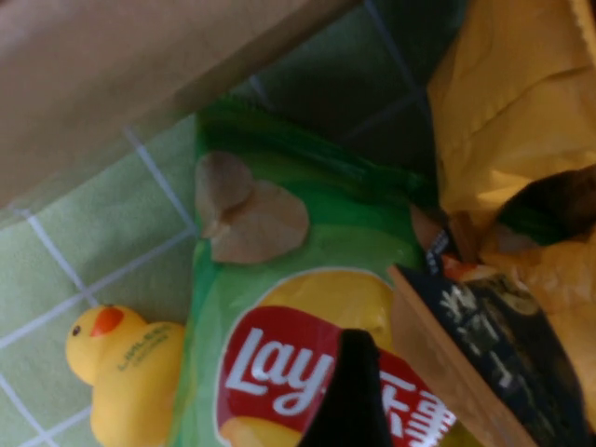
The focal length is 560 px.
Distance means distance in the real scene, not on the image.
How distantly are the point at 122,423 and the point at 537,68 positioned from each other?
15.7 cm

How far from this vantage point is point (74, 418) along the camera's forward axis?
0.226m

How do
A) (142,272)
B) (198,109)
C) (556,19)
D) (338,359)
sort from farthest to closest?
(142,272) → (198,109) → (556,19) → (338,359)

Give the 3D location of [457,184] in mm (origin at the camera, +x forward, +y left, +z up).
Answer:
(153, -44, 13)

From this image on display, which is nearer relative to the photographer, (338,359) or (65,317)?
(338,359)

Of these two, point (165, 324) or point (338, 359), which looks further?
point (165, 324)

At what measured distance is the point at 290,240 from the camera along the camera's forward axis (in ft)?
0.517

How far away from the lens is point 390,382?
5.41 inches

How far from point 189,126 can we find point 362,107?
0.064 meters

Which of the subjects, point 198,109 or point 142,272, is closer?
point 198,109

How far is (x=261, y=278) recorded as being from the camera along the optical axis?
6.02 inches

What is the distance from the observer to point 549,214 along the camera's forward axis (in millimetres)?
186

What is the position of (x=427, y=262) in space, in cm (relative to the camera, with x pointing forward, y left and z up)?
(15.7, -3.7, -0.9)

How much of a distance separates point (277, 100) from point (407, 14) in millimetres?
55

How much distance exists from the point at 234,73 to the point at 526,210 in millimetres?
102

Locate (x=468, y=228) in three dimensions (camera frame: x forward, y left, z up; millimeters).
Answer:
(159, -49, 1)

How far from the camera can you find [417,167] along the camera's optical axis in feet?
0.689

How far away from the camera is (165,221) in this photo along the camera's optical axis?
0.697 feet

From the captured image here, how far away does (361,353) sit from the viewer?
98mm

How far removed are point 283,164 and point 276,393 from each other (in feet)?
0.235

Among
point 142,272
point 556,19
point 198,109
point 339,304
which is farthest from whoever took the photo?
point 142,272

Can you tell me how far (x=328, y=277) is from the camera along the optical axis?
0.150 metres
